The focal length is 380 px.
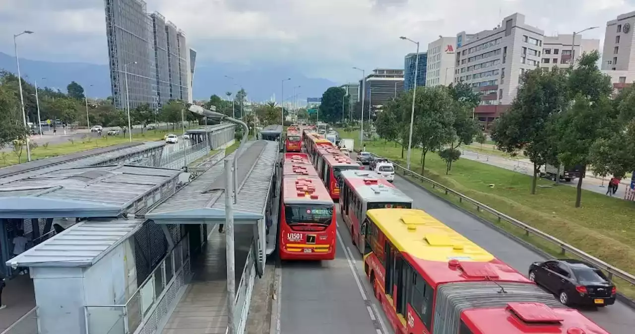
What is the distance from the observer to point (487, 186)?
29.3 m

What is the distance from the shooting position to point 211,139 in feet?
151

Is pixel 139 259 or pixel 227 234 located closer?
pixel 227 234

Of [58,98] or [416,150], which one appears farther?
[58,98]

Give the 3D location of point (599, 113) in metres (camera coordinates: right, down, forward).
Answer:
(14.88, -2.84, 20.16)

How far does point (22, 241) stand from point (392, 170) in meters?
24.6

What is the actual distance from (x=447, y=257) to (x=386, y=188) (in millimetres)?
8293

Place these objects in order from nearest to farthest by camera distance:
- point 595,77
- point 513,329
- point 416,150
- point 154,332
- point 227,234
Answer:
point 513,329 → point 227,234 → point 154,332 → point 595,77 → point 416,150

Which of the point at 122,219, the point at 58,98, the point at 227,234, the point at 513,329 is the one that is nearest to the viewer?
the point at 513,329

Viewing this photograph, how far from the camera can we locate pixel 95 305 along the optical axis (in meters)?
7.57

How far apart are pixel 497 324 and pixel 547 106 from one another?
22.6 meters

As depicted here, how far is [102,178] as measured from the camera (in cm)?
1312

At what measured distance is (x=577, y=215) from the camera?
20562mm

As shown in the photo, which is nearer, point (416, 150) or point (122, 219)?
point (122, 219)

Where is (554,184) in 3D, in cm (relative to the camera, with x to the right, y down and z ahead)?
(1895, 137, 3056)

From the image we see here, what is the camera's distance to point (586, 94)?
22.0 metres

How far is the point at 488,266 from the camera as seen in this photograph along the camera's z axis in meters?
7.47

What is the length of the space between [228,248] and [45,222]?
364 inches

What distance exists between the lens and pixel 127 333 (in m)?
7.72

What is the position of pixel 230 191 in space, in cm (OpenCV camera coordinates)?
(-155, 43, 679)

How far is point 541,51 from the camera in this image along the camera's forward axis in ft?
262

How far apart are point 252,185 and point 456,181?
841 inches

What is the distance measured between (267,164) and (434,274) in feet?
44.3
